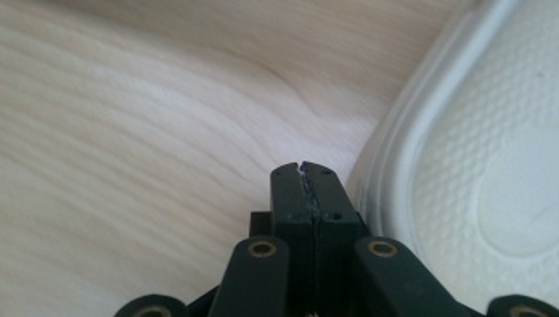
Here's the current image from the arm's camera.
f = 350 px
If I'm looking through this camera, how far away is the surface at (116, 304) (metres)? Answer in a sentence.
In this image, the depth of the surface at (116, 304) is roughly 0.127 metres.
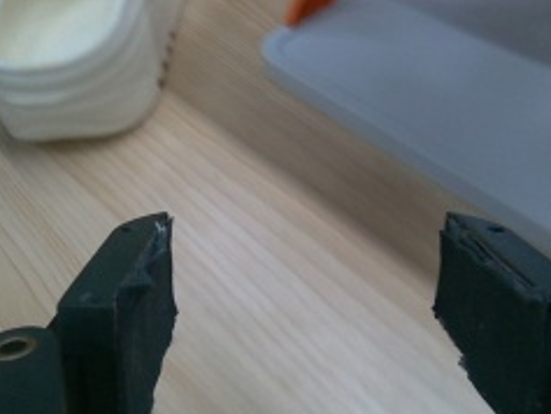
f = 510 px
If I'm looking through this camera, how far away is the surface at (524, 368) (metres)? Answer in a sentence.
In this image, the depth of the surface at (524, 368) is roughly 0.075 metres.
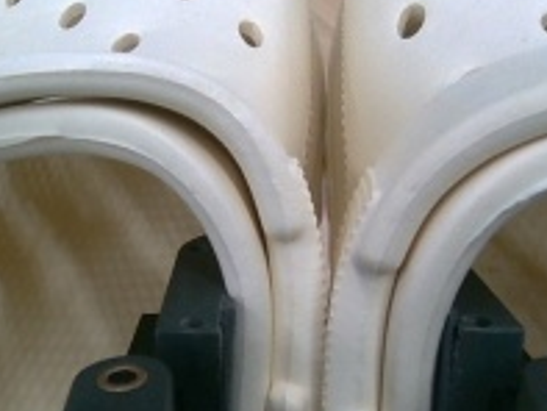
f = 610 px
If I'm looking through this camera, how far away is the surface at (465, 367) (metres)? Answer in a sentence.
In this image, the depth of the surface at (465, 367) is roughly 0.076 metres.
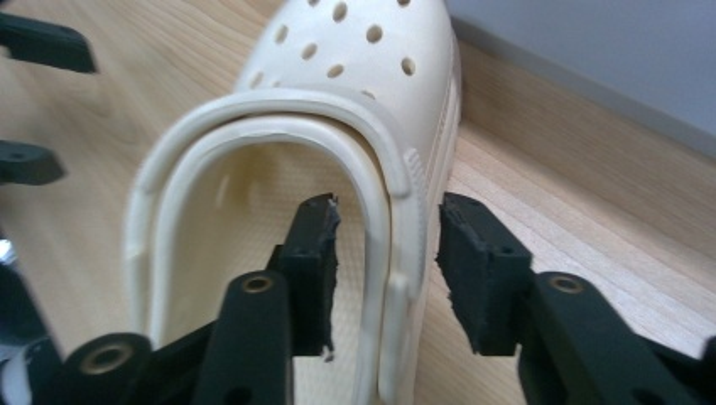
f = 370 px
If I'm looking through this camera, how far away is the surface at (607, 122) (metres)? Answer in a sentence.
In this image, the depth of the surface at (607, 122) is roughly 0.172 metres.
